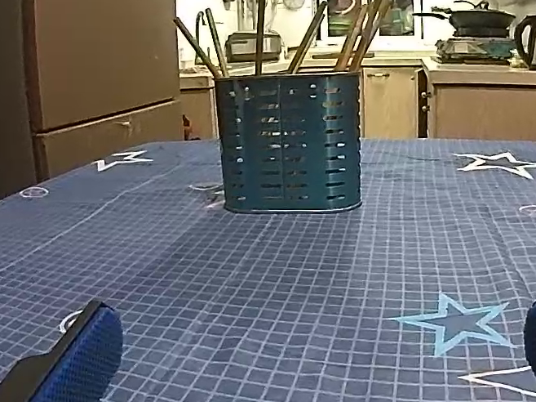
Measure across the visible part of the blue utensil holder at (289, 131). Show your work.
Actual size ≈ 14.3 cm
Edge pixels: (221, 144), (359, 141)
Size in the image = √((359 − 221)² + (144 − 141)²) = 138 px
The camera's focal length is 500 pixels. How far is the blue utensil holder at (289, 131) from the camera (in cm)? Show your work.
Distance = focal length × actual size / size in the image = 500 × 14.3 / 138 = 51.8 cm
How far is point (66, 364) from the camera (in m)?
0.087
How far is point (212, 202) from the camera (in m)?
0.557
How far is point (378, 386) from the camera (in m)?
0.234
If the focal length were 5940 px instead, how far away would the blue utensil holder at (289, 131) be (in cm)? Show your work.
Distance = focal length × actual size / size in the image = 5940 × 14.3 / 138 = 615.5 cm
